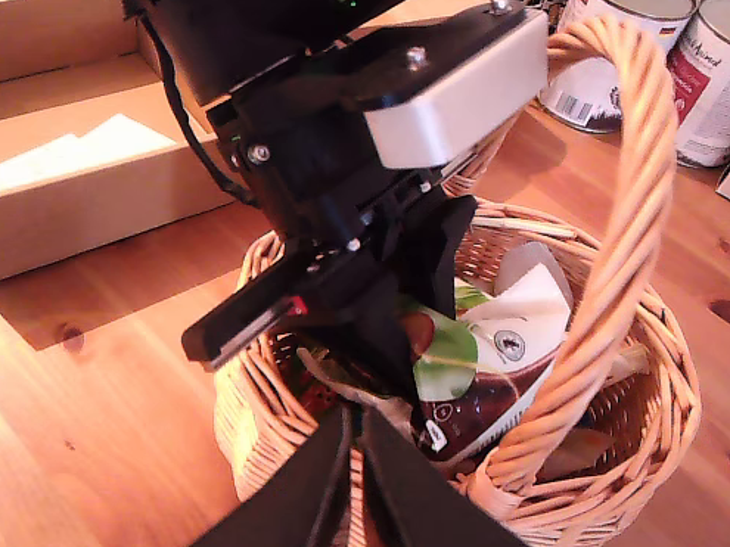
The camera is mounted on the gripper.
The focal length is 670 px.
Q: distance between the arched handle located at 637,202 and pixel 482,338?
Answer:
about 116 millimeters
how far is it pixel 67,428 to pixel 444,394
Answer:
about 220 millimeters
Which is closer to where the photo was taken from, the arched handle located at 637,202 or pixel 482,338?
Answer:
the arched handle located at 637,202
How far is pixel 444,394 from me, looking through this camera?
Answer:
about 271 millimeters
